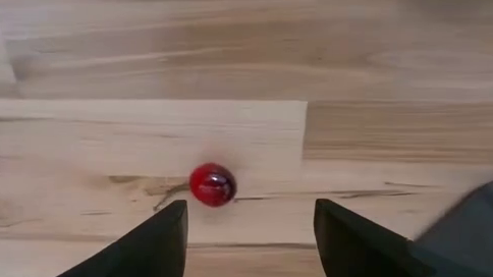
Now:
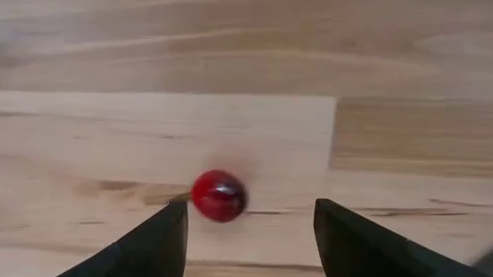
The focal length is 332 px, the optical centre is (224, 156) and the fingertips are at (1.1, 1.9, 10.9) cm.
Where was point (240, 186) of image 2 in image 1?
[230, 176]
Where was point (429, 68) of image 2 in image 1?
[379, 77]
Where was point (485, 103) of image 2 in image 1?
[424, 104]
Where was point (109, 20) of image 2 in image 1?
[115, 40]
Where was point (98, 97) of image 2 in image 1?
[105, 103]
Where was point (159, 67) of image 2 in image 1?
[157, 78]
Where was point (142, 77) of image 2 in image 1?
[142, 87]
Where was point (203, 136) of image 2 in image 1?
[196, 135]
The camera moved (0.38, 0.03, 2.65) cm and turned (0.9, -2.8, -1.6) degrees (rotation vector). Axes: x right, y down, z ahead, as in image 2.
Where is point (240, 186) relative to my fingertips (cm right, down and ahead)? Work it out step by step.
In image 1: (230, 176)
Lens distortion: small
With the camera's turn undone = (230, 176) rotated by (-0.9, 2.8, 1.6) degrees = (246, 182)
Shift in x = 246 − 240 = 6 px, too small to triangulate
Estimated depth ≈ 14.0 cm
Right of the camera = (x − centre x) × depth / focal length = (240 − 224) × 14.0 / 332 = 0.7 cm
Down from the camera = (y − centre y) × depth / focal length = (186 − 156) × 14.0 / 332 = 1.3 cm
Offset = (right, down, depth) − fingertips = (0.7, 1.3, 14.0) − (1.1, 1.9, 10.9) = (-0.4, -0.6, 3.1) cm
Between the fingers? no
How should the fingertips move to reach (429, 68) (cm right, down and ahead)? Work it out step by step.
In image 1: (379, 77)
Lens distortion: small
With the camera's turn undone = (379, 77) rotated by (-0.9, 2.8, 1.6) degrees = (401, 85)
Shift in x = 401 − 429 = -28 px
Pixels from centre = 401 − 224 = 177 px
Depth = (focal length × move right − pixels from centre × move ahead) / shift = (332 × 0.38 − 177 × 2.65) / (-28) = (126.16 − 469.05) / (-28) = -342.89 / (-28) = 12.2 cm
Right of the camera = (x − centre x) × depth / focal length = (429 − 224) × 12.2 / 332 = 7.5 cm
Down from the camera = (y − centre y) × depth / focal length = (68 − 156) × 12.2 / 332 = -3.2 cm
Offset = (right, down, depth) − fingertips = (7.5, -3.2, 12.2) − (1.1, 1.9, 10.9) = (6.4, -5.1, 1.3) cm
Between the fingers? no
